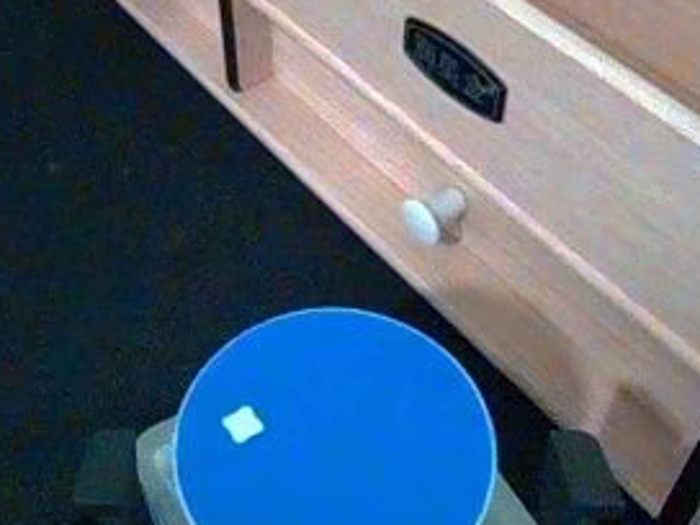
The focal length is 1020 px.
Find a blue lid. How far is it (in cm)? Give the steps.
Pixel: (333, 436)
Edge pixels: (176, 458), (495, 458)
Size in pixels = 495 − 176 = 319 px
Actual size ≈ 5.1 cm
Depth = focal length × actual size ÷ size in pixels = 1020 × 5.1 ÷ 319 = 16.3 cm
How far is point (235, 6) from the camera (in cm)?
27.5
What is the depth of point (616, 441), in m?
0.22
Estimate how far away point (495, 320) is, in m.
0.24
